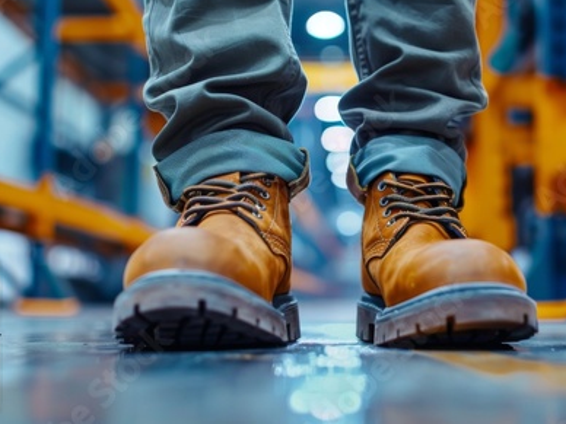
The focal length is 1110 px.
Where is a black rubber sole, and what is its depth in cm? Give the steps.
Location: (202, 313)
Opposite edges: (114, 308), (298, 321)
Span in the image = √((298 − 114)² + (321 − 308)²) = 184 px
Actual span ≈ 16.2 cm
Depth = focal length × actual span / span in the image = 1110 × 16.2 / 184 = 97.7 cm
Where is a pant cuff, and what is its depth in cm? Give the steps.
Location: (231, 161)
Opposite edges: (155, 169), (307, 153)
Span in the image = √((307 − 155)² + (169 − 153)²) = 153 px
Actual span ≈ 15.7 cm
Depth = focal length × actual span / span in the image = 1110 × 15.7 / 153 = 113.9 cm
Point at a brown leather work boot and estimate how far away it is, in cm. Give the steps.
Location: (215, 271)
Opposite edges: (140, 347), (289, 194)
Span in the image = √((289 − 140)² + (347 − 194)²) = 214 px
Actual span ≈ 19.4 cm
Depth = focal length × actual span / span in the image = 1110 × 19.4 / 214 = 100.6 cm
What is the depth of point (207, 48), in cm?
114.9
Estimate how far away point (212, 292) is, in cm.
95.9
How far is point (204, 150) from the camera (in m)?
1.132
